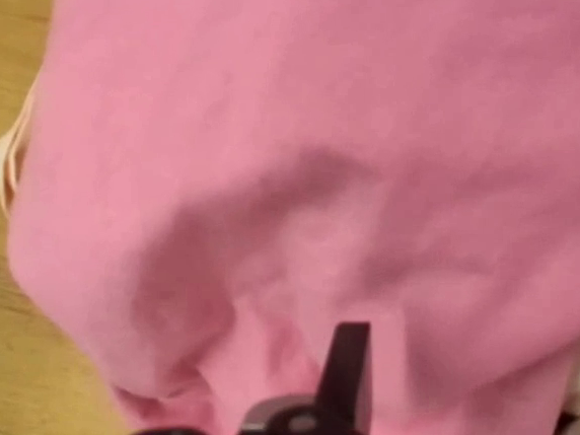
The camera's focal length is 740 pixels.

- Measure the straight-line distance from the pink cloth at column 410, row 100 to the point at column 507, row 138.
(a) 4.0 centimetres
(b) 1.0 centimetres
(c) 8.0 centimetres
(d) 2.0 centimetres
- d
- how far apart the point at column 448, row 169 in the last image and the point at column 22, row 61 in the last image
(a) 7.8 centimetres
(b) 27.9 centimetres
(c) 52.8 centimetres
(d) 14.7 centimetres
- b
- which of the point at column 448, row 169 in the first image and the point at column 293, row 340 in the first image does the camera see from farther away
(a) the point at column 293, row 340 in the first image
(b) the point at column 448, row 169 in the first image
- a
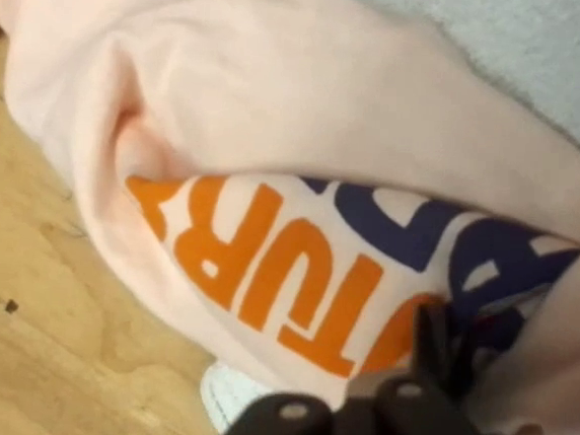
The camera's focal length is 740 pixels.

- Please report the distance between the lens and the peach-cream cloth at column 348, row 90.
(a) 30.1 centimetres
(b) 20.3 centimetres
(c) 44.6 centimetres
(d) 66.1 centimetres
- b
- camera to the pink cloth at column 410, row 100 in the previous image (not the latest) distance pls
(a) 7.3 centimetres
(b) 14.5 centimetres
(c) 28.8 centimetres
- b
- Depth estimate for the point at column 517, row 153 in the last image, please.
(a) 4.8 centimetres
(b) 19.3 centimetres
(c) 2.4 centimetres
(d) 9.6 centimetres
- b
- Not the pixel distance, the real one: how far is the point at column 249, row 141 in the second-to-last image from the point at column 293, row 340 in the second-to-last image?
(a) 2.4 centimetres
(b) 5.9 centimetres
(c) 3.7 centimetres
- b
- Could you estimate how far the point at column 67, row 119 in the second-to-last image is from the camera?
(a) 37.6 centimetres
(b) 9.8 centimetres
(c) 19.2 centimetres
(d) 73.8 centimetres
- c
